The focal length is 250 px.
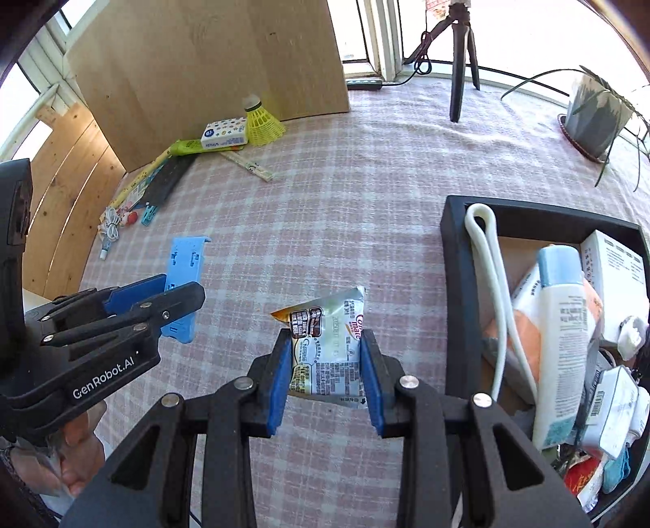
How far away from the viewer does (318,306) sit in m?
0.116

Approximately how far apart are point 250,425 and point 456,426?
6.5 cm

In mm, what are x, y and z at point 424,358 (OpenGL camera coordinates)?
(76, -68, -175)

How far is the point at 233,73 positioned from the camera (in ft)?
0.838

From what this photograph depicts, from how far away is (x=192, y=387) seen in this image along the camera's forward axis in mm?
205

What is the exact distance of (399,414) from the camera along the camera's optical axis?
6.7cm

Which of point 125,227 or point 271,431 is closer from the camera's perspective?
point 271,431

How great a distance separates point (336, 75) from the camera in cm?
25.7

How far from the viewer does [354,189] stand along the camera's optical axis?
0.814 ft

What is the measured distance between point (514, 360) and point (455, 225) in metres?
0.105

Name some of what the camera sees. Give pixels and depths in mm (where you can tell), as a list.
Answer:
- black tray (454, 284): 166 mm
- white printed box (617, 267)
- white loop strap (487, 252): 140 mm
- silver snack packet (327, 349): 107 mm
- pale blue cap (560, 265)

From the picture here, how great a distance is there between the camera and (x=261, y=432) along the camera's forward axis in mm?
64

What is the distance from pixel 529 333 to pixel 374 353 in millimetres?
120

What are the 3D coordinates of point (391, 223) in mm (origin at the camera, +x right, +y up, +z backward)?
(61, 44, -225)

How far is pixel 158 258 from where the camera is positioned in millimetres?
280

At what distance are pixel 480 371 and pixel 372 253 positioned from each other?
133mm

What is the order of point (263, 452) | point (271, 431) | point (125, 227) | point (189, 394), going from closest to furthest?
point (271, 431) < point (263, 452) < point (189, 394) < point (125, 227)

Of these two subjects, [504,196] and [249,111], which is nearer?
[504,196]
